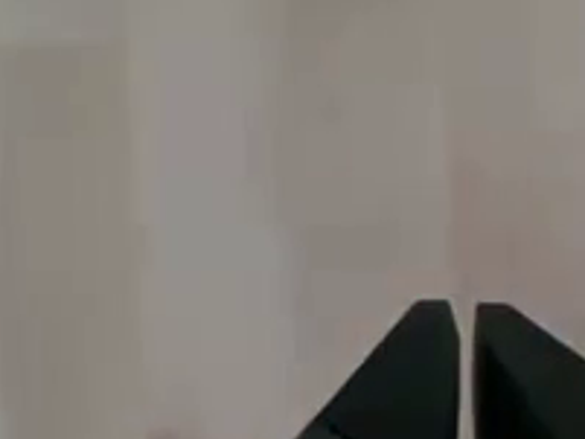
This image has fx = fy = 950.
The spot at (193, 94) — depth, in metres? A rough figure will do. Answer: Roughly 0.29m
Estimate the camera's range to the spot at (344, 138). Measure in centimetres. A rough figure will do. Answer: Roughly 28cm
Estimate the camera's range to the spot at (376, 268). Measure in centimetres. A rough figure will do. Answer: Roughly 28cm
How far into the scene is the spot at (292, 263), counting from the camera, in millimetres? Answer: Roughly 281mm
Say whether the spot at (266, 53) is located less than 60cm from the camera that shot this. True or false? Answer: True
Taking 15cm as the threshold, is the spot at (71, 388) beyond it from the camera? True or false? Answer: True
